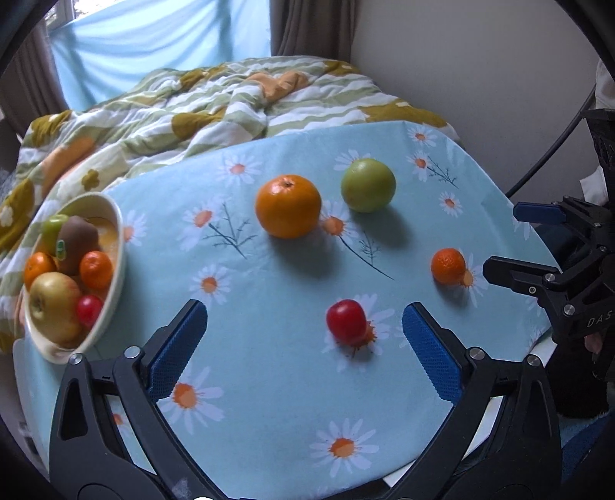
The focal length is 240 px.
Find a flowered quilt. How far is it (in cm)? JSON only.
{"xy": [178, 115], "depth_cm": 55.4}
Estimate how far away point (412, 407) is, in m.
0.143
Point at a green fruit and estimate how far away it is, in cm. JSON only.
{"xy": [368, 183], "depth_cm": 20.8}
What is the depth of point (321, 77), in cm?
79.7
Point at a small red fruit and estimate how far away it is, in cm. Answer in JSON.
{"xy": [346, 322], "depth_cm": 16.1}
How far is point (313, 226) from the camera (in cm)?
20.7
